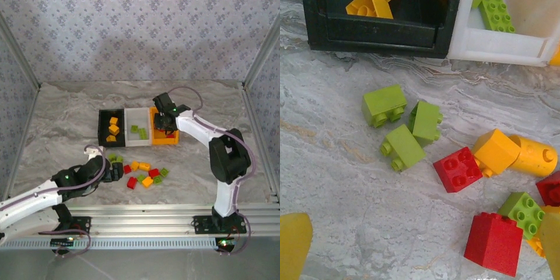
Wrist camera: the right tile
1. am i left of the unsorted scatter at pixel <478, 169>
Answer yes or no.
Yes
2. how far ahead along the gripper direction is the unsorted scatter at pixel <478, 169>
0.107 m
